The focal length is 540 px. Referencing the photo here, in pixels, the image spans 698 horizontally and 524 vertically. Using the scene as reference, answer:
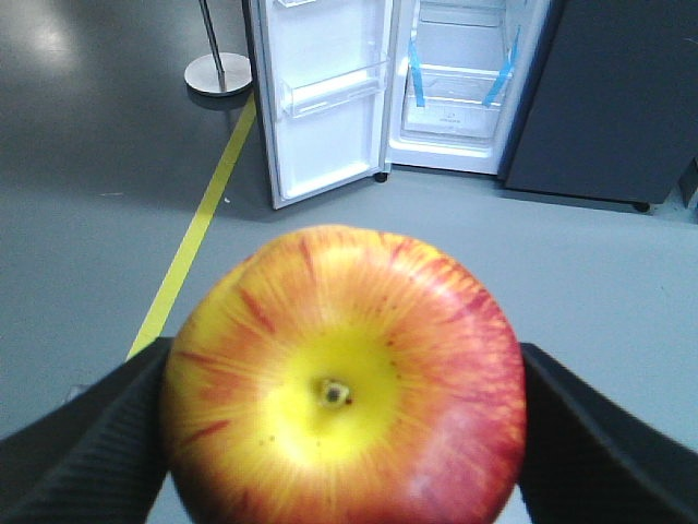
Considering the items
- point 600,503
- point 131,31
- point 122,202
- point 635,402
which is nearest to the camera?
point 600,503

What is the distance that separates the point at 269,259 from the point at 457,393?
0.147ft

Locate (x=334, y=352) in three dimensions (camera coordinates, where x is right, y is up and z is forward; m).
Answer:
(-0.002, -0.020, 0.100)

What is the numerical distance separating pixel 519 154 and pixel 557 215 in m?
0.236

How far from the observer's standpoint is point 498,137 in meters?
1.649

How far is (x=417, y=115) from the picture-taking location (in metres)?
1.684

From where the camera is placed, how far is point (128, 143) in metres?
1.873

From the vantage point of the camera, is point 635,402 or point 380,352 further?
point 635,402

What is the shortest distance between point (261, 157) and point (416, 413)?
1.789 m

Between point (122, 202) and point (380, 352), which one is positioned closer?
point (380, 352)

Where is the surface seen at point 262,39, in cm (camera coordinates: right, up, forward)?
(-18.6, 45.1, 118.7)

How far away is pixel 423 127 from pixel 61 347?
1202 mm

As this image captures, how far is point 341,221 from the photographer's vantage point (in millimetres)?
1651

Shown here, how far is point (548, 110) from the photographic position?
1465 millimetres

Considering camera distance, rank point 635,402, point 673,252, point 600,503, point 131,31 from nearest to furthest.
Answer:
point 600,503, point 635,402, point 673,252, point 131,31

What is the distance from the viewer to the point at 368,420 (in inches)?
3.72

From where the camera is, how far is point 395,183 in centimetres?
174.9

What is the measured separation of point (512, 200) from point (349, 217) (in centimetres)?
52.0

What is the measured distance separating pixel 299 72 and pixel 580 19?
26.52 inches

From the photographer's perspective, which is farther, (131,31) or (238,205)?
(131,31)

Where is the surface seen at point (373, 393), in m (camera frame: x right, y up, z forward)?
(0.005, -0.027, 0.097)

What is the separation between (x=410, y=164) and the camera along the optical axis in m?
1.778

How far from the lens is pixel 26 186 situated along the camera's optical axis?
1738mm
